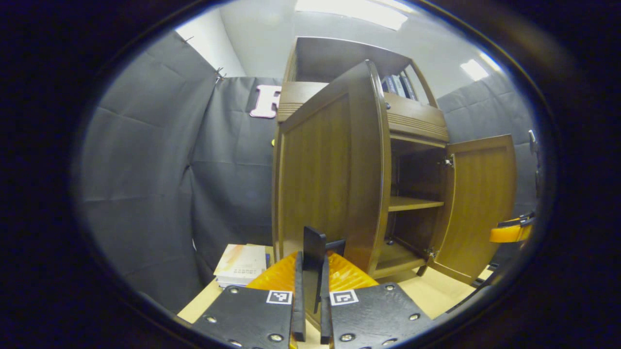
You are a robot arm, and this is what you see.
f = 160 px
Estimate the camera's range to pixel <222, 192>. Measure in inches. About 31.8 inches
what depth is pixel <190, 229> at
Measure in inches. About 25.9 inches
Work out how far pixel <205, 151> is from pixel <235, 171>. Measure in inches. About 9.9 inches
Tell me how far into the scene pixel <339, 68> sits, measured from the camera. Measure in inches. About 24.3 inches
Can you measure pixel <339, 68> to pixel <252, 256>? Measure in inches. About 42.9 inches
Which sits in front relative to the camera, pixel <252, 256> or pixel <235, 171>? Pixel <252, 256>
